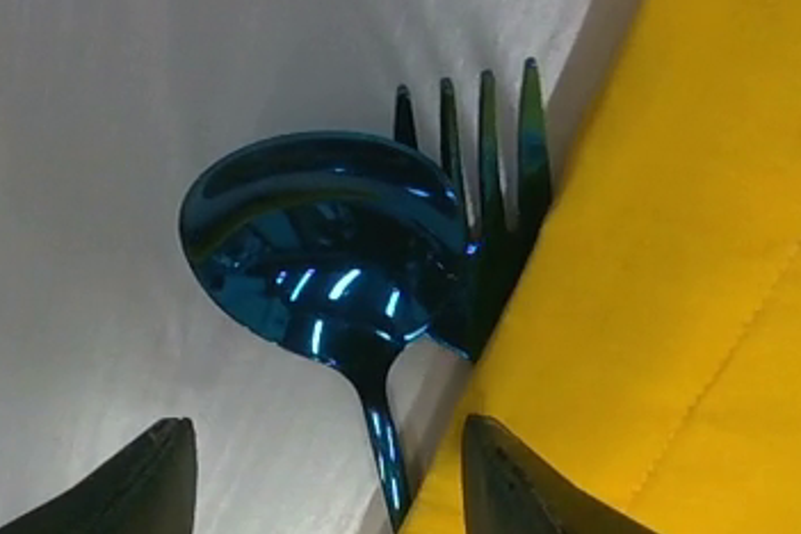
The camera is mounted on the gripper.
**Question:** What is the depth value of the yellow fabric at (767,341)?
**Answer:** About 147 millimetres from the camera.

**Question:** Work out how far left or right the yellow fabric is from the claw.
**Answer:** 73 millimetres to the right, more or less.

